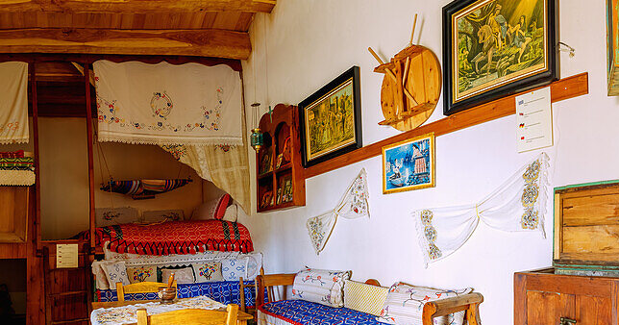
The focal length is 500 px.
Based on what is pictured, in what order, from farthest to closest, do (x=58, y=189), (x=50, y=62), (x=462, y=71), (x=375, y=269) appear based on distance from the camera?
(x=58, y=189)
(x=50, y=62)
(x=375, y=269)
(x=462, y=71)

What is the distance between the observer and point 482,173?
3367 millimetres

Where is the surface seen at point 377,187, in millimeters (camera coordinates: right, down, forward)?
(545, 224, 4302)

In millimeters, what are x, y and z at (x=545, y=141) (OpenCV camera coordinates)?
(1279, -100, 3006)

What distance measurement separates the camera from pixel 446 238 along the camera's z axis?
3.55m

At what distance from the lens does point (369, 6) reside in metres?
4.51

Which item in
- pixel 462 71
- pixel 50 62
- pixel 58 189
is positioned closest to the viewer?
pixel 462 71

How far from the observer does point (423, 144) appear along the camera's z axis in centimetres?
384

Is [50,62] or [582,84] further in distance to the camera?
[50,62]

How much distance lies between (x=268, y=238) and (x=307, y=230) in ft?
3.76

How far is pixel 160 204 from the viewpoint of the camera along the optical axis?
881 cm

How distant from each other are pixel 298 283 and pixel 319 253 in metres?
0.41

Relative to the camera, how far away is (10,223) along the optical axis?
5668 millimetres

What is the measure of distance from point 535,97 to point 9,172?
5.46 metres

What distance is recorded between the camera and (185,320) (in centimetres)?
223

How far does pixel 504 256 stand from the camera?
3.16 meters

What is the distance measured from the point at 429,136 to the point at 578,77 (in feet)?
3.53

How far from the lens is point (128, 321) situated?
8.51ft

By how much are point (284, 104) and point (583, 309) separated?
4.14 m

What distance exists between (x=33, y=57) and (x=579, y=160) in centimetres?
624

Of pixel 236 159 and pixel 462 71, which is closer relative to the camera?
pixel 462 71

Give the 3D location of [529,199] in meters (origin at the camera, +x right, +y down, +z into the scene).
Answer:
(1.23, 0.22, 3.05)

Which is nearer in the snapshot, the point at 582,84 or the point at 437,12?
the point at 582,84
